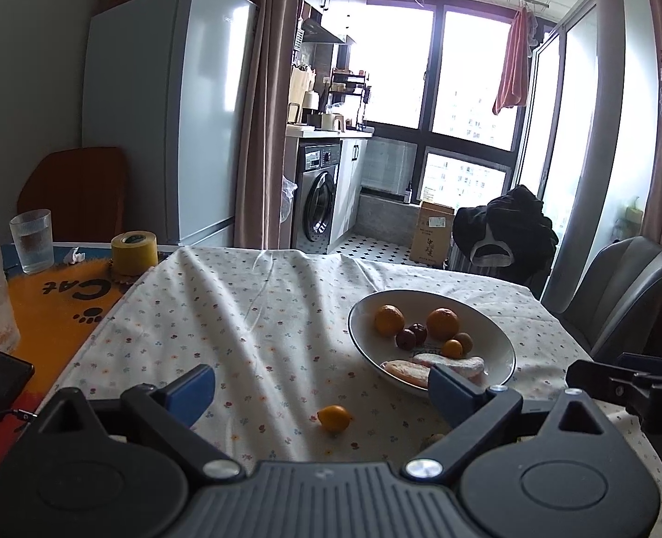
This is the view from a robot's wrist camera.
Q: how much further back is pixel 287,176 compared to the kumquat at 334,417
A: 58.2 inches.
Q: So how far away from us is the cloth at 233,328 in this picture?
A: 15.4 inches.
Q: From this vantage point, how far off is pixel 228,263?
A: 22.9 inches.
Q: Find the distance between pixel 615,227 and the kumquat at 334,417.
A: 58.4 inches.
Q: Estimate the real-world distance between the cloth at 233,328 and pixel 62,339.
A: 9.0 inches.
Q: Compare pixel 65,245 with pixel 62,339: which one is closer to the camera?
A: Pixel 62,339.
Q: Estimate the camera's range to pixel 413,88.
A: 104.9 inches.
